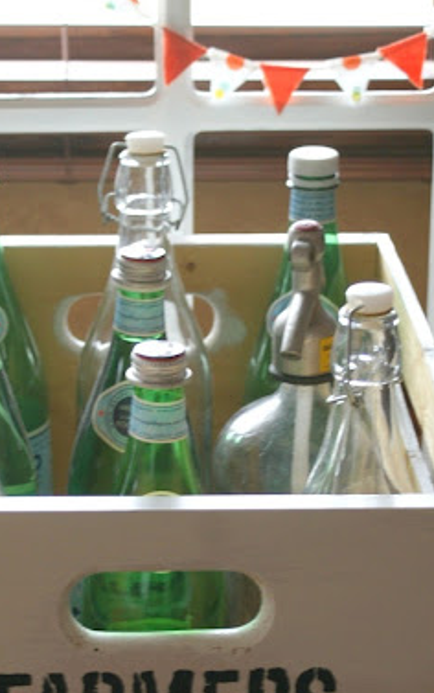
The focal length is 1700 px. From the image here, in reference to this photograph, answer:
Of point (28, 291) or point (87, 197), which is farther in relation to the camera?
point (87, 197)

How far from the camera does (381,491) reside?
0.87 meters

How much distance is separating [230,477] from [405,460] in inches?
4.2

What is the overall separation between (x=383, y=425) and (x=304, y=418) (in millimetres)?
96

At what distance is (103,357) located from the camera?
109cm

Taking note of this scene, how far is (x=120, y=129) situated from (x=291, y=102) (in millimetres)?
133

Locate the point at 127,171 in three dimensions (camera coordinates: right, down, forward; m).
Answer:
(-0.05, -0.11, 1.05)

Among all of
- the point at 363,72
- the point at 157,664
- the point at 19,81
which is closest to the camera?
the point at 157,664

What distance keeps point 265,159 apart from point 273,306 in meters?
0.83

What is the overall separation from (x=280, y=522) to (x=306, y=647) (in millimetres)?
67

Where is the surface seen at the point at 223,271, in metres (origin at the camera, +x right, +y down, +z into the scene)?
(0.00, -0.05, 1.17)

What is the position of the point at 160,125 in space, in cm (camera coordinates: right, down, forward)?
(-4, -17, 133)

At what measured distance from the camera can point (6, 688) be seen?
786 mm

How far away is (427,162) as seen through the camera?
75.6 inches

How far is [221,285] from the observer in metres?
1.18

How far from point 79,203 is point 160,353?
1124 mm

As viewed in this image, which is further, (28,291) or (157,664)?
(28,291)

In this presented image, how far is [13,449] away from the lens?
102 cm

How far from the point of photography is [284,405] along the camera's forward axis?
958 millimetres

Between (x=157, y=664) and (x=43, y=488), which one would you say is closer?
(x=157, y=664)

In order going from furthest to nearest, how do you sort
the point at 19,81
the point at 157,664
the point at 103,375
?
the point at 19,81 > the point at 103,375 > the point at 157,664

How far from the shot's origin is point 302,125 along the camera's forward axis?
4.34 ft

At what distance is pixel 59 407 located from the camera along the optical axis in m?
1.18
